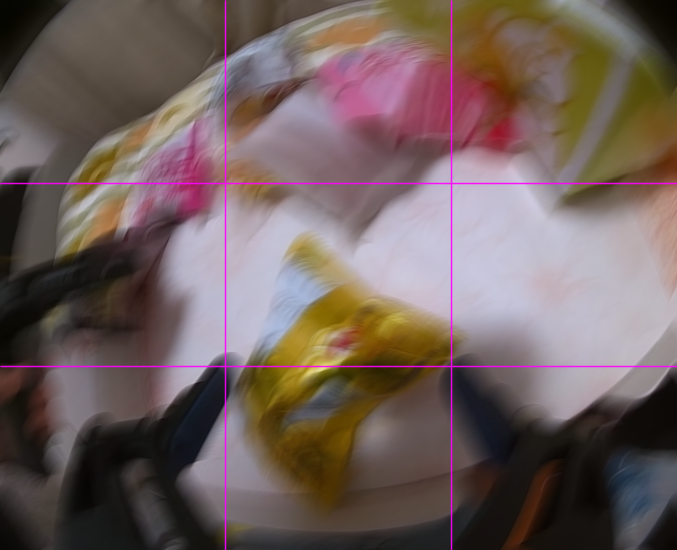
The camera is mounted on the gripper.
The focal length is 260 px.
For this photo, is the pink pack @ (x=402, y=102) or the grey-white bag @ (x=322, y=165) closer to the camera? The pink pack.
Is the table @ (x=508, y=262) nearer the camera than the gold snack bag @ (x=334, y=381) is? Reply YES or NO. NO.
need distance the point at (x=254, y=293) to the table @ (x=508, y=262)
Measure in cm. Around 14.4 cm.
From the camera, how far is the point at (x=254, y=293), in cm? Around 15.1 cm.
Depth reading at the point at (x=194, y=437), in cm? Around 6.5 cm.
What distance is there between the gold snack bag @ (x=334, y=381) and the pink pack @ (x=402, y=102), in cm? Around 12.1 cm.
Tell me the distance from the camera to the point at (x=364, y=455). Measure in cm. Around 11.1 cm.
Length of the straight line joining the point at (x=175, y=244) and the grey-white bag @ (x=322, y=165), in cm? Around 14.6 cm.
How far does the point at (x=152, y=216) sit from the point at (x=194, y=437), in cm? Around 18.9 cm.
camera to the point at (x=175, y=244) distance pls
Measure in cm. Around 18.7 cm.
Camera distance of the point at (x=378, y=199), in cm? Around 13.2 cm.
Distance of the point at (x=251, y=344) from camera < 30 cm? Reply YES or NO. YES.
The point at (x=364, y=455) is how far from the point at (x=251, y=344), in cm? Around 8.8 cm.
